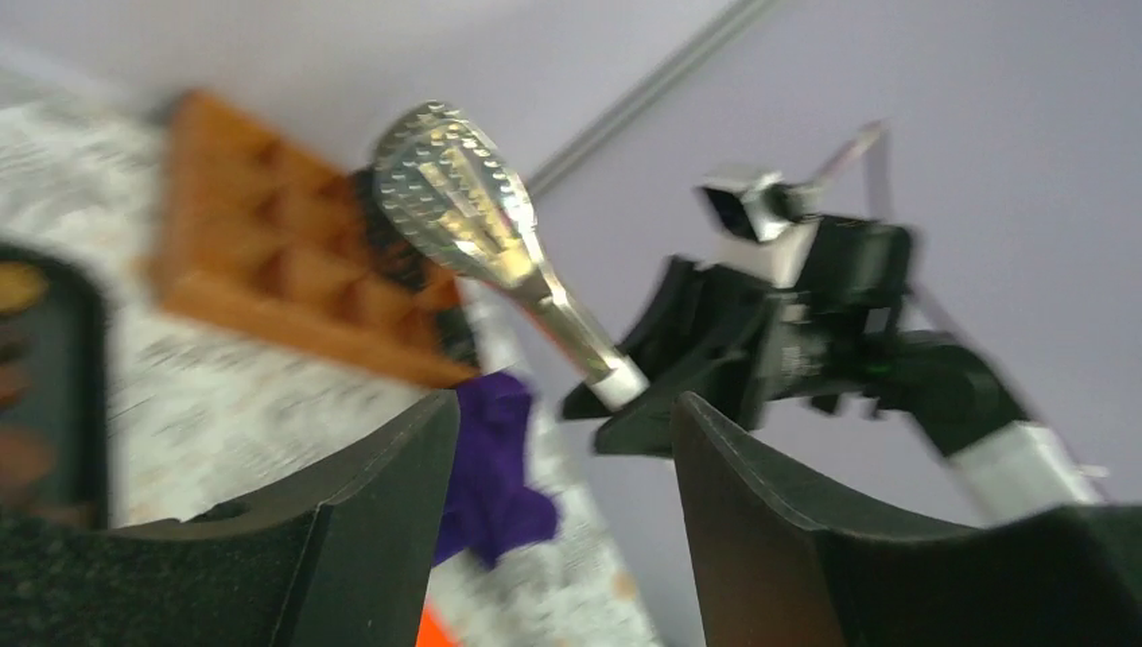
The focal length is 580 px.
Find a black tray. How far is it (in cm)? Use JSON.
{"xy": [61, 407], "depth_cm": 35.2}
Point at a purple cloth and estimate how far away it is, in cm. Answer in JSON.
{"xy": [501, 518], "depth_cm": 60.3}
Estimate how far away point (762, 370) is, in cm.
31.0
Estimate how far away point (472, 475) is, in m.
0.583
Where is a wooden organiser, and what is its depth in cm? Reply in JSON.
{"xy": [267, 262], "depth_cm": 53.2}
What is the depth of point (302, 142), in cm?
69.4
